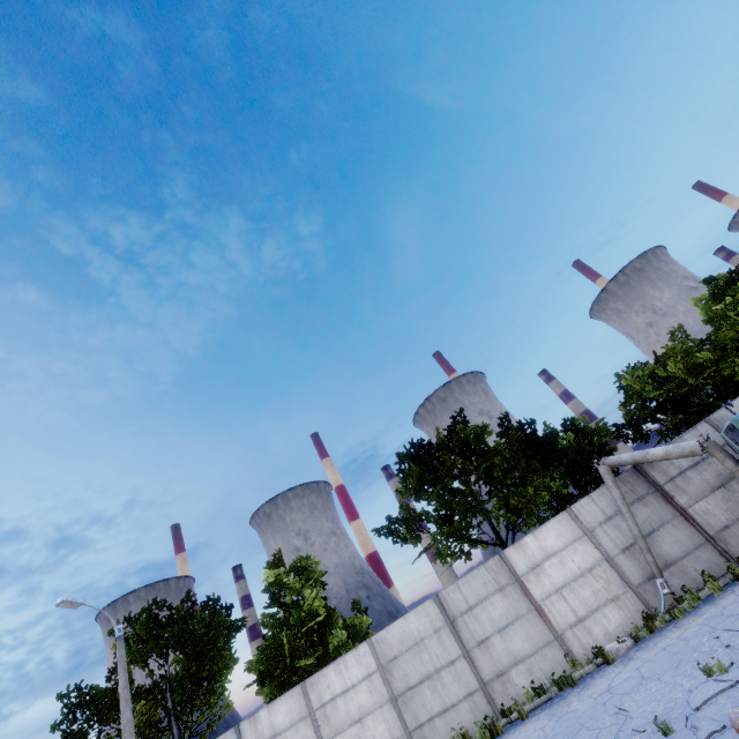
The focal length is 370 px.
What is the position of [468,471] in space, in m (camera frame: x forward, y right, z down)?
(15.76, 4.21, 4.36)

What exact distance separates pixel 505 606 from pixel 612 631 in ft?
10.4

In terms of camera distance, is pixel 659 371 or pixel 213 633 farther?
pixel 213 633

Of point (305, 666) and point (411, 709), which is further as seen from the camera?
point (305, 666)

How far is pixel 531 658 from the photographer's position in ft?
39.2

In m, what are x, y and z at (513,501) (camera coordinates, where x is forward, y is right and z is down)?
(16.62, 6.47, 5.95)

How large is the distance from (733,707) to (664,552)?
23.4 ft

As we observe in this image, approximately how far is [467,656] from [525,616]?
2400 millimetres

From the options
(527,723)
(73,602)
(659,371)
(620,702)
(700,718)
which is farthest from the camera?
(659,371)

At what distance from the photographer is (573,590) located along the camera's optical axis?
40.7 ft

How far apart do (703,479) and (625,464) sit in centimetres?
229

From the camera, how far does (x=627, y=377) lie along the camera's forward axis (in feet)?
56.0

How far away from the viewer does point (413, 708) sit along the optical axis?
483 inches

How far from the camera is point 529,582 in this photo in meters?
12.9

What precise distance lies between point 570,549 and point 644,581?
7.09 ft

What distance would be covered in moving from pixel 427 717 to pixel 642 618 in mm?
7437

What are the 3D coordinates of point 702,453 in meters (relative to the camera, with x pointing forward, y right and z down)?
(12.80, 11.54, 2.90)

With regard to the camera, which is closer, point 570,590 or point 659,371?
point 570,590

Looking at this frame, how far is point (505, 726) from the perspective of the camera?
10.9m

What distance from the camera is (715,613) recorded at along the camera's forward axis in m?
9.46

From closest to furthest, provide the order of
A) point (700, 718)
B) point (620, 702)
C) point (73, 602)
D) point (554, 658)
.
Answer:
point (700, 718) < point (620, 702) < point (554, 658) < point (73, 602)

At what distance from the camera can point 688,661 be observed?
813cm

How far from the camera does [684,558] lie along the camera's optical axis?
11.9 meters
